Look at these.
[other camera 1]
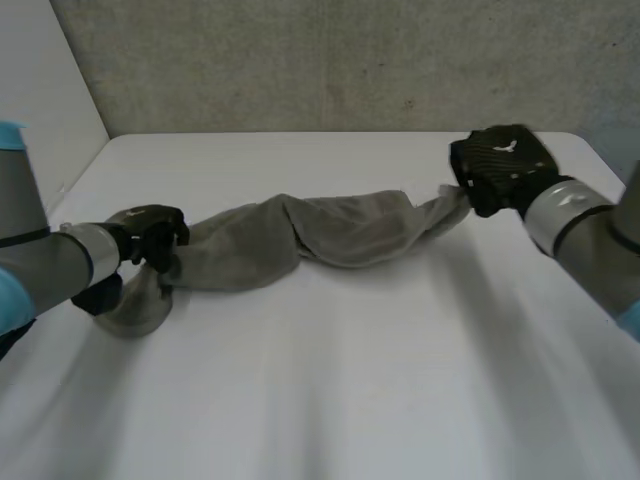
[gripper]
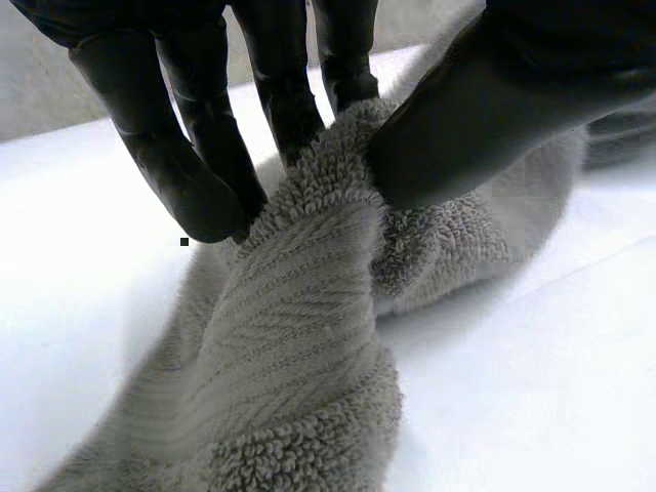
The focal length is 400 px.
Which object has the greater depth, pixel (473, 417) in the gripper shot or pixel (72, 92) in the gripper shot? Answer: pixel (72, 92) in the gripper shot
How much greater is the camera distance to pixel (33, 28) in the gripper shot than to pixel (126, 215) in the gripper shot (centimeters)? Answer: 16.7
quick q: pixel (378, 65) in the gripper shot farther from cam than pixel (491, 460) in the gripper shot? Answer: yes
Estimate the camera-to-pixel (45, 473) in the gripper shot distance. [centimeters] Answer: 15.9
